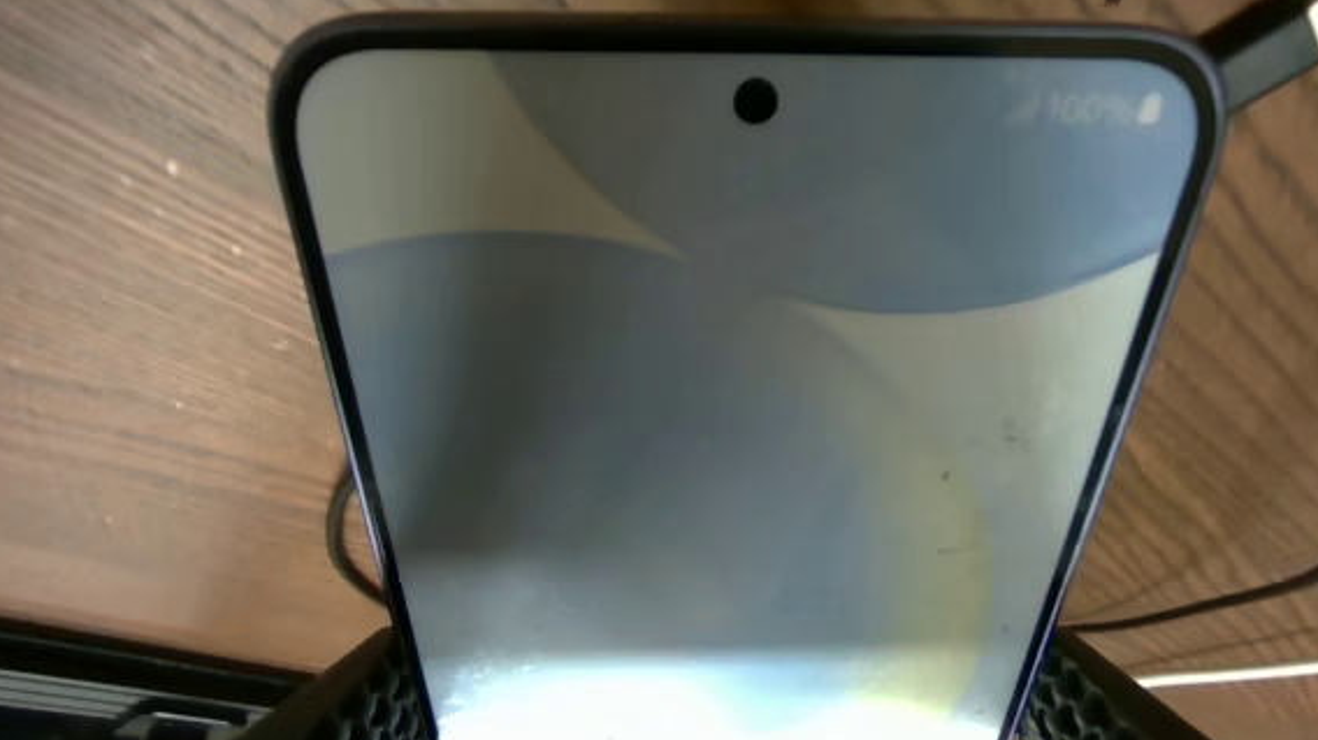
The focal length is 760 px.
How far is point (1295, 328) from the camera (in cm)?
17.6
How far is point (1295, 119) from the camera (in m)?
0.129
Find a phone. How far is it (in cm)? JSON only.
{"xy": [739, 267], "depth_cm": 6.5}
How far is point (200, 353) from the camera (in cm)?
17.3
